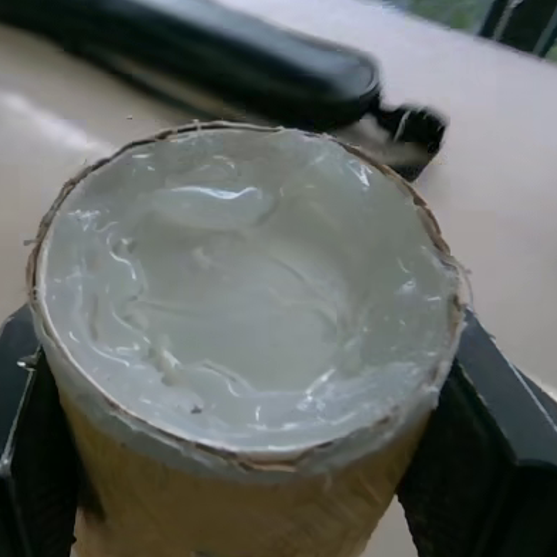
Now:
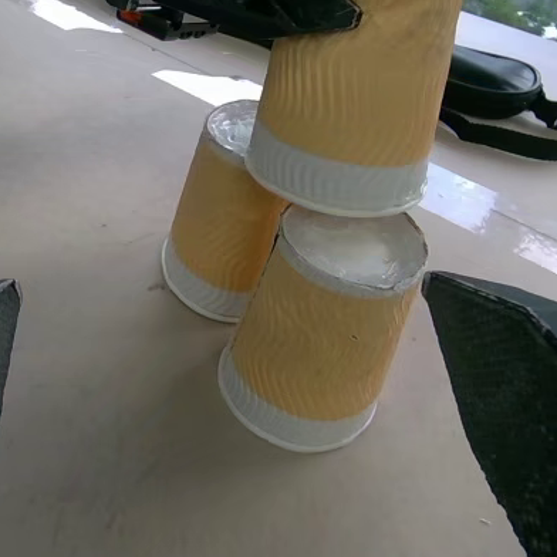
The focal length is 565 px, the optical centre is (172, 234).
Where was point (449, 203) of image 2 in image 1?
hidden
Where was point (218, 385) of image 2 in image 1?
out of view
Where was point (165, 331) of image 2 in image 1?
out of view
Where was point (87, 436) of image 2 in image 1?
out of view
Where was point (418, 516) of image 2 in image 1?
out of view
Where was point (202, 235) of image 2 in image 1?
out of view
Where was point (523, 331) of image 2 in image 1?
on the gripper
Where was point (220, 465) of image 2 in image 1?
out of view
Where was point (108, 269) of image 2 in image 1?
out of view
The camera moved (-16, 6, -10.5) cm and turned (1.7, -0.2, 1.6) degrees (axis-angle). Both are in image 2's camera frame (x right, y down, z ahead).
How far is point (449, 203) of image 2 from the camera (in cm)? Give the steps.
In image 1: hidden, so can't triangulate
Depth by eye ≈ 34.7 cm
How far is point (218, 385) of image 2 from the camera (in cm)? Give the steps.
In image 1: out of view, so can't triangulate
Depth by eye ≈ 23.5 cm
